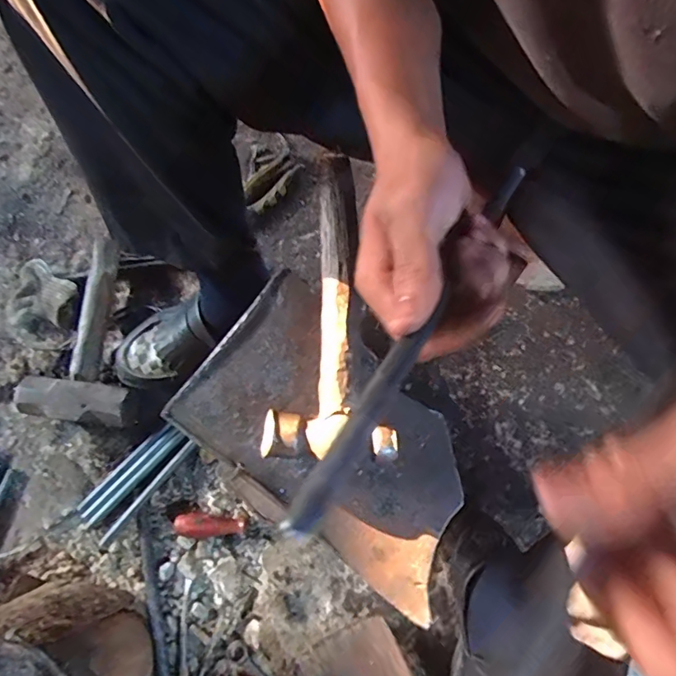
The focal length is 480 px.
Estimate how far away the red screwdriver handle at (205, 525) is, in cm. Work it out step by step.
Edges: (172, 525), (245, 525)
Physical size across the view ≈ 9.8 cm
Size in pixels = 245 - 172 = 73 px
Depth = focal length × physical size / size in pixels = 480 × 9.8 / 73 = 64.4 cm
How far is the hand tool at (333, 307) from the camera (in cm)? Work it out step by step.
Edges: (331, 153), (322, 458)
Physical size across the view ≈ 27.1 cm
Size in pixels = √((331 - 322)² + (458 - 153)²) = 305 px
Depth = focal length × physical size / size in pixels = 480 × 27.1 / 305 = 42.6 cm
